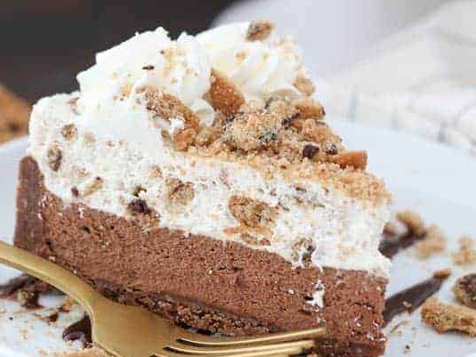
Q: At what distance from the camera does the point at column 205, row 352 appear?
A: The camera is 47.1 cm from the point at column 205, row 352.
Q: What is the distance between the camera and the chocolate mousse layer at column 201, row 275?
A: It's 49.6 cm away.
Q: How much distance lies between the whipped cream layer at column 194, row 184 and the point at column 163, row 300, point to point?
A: It's about 3.9 cm.
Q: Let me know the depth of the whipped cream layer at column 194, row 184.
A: 48.5 cm or so.
